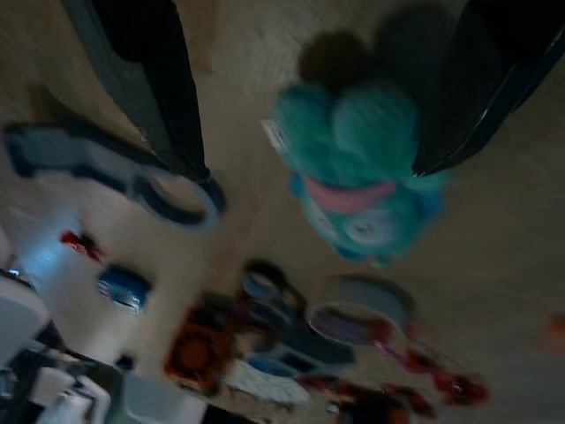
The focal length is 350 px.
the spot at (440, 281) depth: 10.3 inches
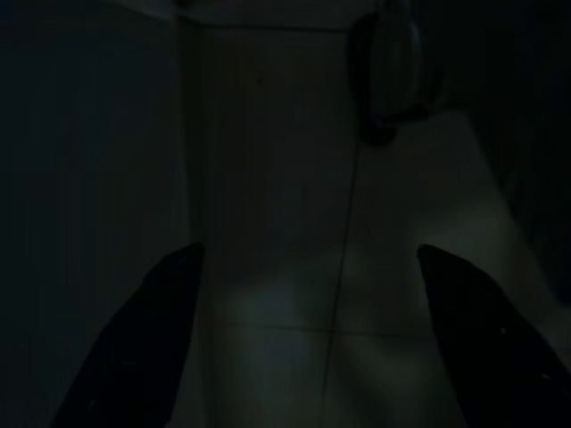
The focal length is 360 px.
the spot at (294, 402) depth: 34.4 inches
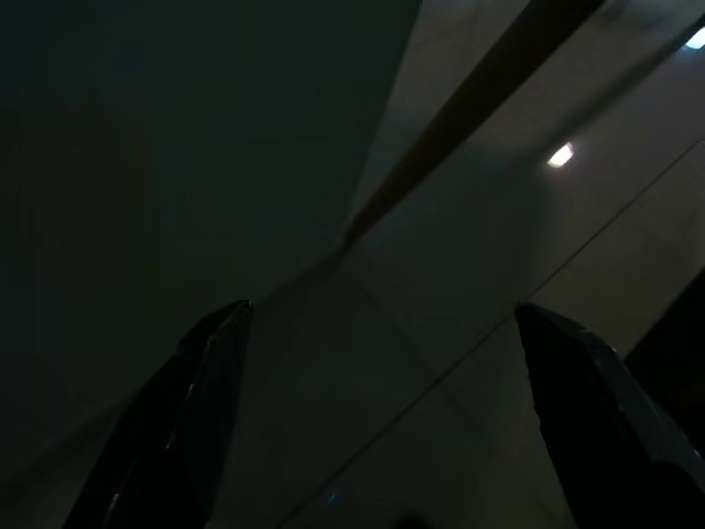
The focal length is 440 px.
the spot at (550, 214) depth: 33.7 inches
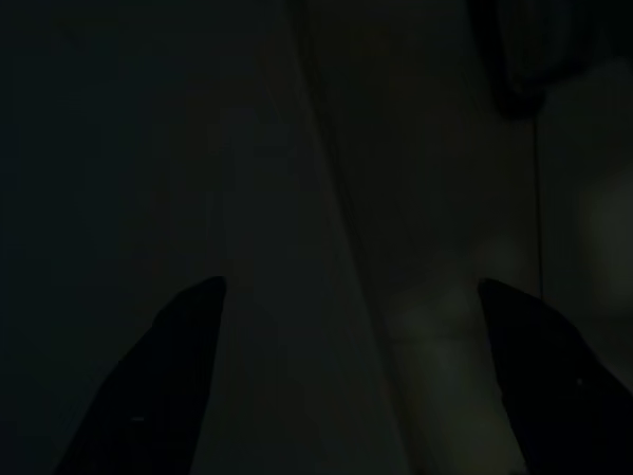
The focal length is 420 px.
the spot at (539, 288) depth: 25.9 inches
